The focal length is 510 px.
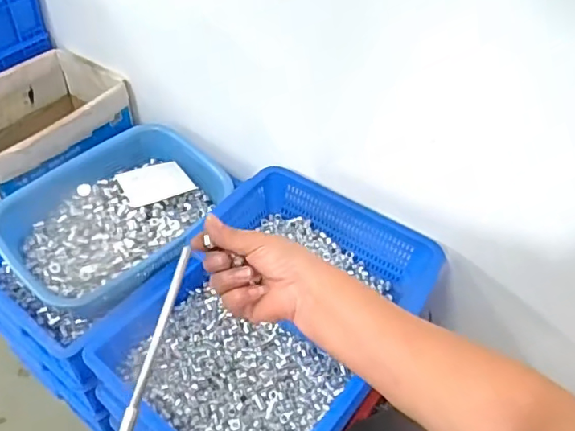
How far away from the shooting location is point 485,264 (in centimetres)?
75.4

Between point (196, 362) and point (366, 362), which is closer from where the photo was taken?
point (366, 362)

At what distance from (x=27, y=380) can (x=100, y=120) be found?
49.7cm

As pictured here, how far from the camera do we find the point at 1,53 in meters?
0.939

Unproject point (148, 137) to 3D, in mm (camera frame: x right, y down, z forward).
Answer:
(-251, -141, 916)

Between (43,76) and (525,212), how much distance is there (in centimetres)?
91.1

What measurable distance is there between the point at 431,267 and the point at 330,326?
0.354 metres

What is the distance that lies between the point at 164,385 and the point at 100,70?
60.7 centimetres

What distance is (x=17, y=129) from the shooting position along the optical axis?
1.001 meters

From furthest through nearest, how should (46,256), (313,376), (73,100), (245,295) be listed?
1. (73,100)
2. (46,256)
3. (313,376)
4. (245,295)

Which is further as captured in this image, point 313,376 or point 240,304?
point 313,376

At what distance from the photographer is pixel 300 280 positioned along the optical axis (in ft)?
1.478

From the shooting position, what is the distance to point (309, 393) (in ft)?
2.292

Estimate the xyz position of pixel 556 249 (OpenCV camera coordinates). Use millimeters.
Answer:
(373, 48, 721)

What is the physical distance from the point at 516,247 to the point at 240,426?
0.459m

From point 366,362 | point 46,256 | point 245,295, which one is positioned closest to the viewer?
point 366,362

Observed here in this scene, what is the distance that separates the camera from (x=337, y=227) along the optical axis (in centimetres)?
81.7

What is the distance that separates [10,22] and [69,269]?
0.504 metres

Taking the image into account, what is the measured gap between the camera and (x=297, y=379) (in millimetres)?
710

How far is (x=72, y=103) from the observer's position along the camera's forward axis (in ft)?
3.533

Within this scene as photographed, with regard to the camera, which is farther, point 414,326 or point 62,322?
point 62,322

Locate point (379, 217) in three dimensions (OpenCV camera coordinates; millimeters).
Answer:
(139, 3, 779)

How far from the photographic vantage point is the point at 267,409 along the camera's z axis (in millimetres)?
684
